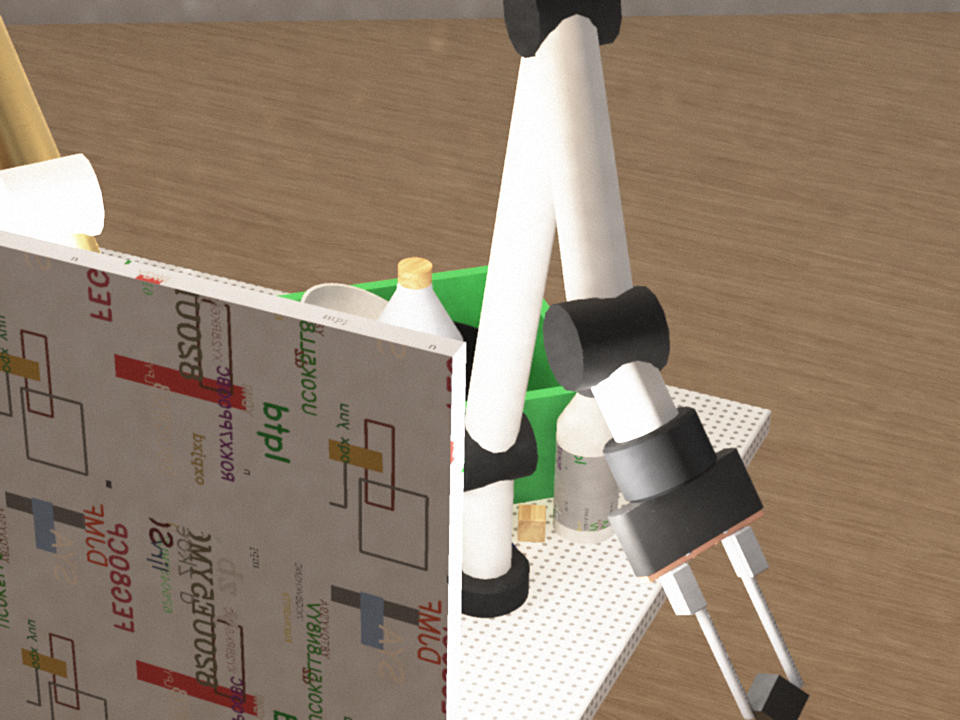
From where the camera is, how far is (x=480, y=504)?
211.3cm

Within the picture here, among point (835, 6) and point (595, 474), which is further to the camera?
point (835, 6)

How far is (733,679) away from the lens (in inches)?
66.34

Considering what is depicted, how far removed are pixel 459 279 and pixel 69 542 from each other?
0.798 m

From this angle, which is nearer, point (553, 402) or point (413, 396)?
point (413, 396)

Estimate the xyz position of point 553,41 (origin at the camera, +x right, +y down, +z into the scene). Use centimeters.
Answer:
(5.4, -23.6, 174.9)

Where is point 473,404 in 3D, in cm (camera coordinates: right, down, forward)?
(-0.6, 3.9, 205.4)

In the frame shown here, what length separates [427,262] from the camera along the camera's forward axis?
2091 millimetres

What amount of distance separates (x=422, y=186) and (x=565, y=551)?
2498mm

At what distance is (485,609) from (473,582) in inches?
1.07

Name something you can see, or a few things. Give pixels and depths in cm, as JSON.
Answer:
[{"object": "bottle", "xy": [583, 473], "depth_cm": 222.1}]

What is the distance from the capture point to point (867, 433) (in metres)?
3.951

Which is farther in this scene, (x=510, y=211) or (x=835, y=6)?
(x=835, y=6)

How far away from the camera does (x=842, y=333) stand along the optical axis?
13.879ft

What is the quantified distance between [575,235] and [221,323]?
10.59 inches

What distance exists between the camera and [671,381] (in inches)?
160.61

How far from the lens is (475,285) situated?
2472mm

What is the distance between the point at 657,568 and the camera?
5.446 feet
